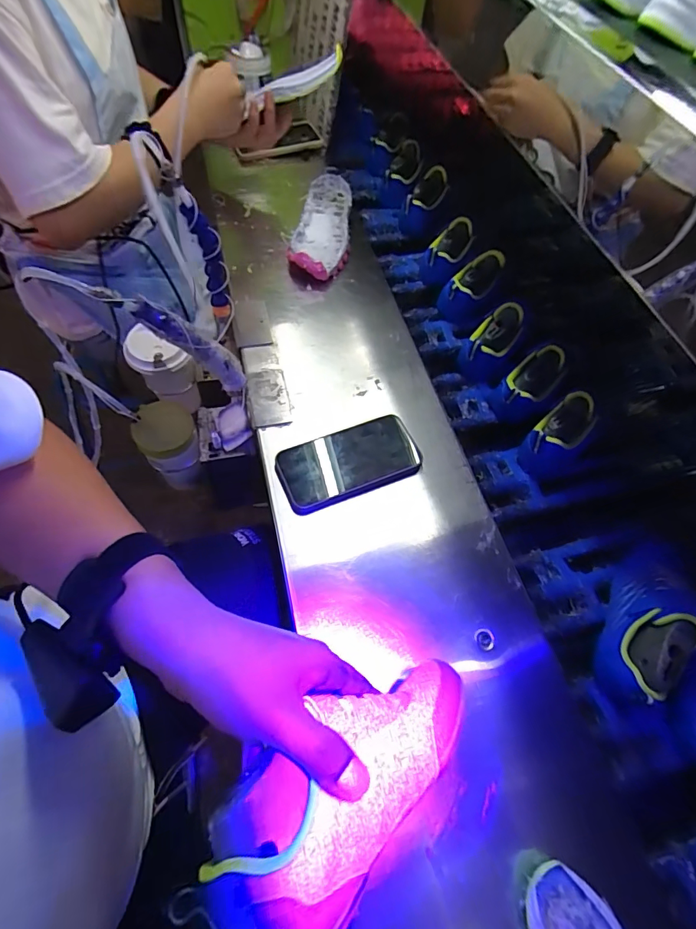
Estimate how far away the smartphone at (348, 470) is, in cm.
51.2
